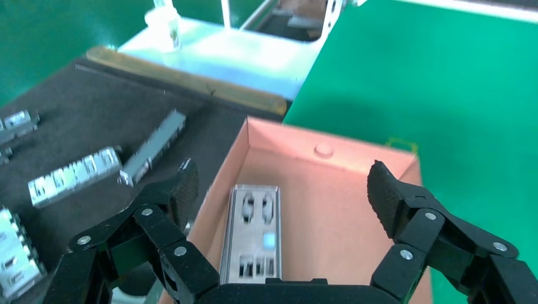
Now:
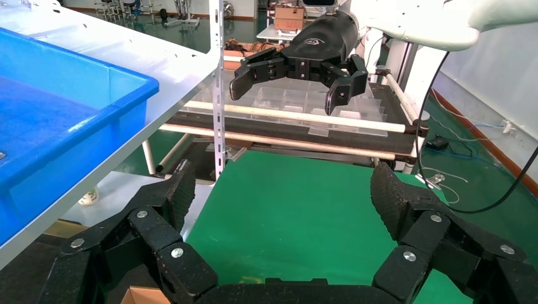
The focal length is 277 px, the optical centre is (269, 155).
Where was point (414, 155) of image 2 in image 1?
out of view
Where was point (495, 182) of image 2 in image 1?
out of view
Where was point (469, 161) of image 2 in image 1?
out of view
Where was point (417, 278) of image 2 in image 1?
on the gripper
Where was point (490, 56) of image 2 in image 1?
out of view
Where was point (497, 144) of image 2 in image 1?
out of view
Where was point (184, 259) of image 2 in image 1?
on the gripper
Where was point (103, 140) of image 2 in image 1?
out of view
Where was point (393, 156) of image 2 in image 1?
out of view
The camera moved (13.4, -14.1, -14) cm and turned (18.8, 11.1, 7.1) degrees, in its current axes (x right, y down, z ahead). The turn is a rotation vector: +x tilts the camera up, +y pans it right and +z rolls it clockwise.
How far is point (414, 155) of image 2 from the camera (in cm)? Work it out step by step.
In image 1: out of view, so can't triangulate
Estimated depth ≈ 91.7 cm
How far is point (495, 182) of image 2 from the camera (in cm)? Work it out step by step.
In image 1: out of view, so can't triangulate
Estimated depth ≈ 202.6 cm
